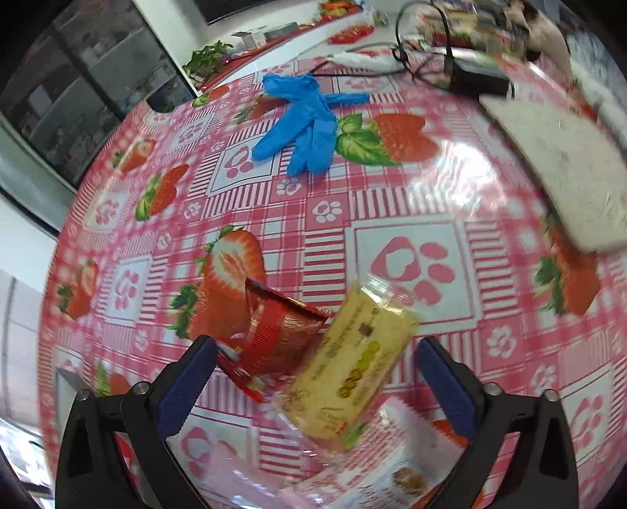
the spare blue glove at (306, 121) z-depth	7.2 inches
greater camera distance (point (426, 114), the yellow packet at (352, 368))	Point (426, 114)
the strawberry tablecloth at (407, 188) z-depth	5.8 inches
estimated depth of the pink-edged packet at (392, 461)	3.1 inches
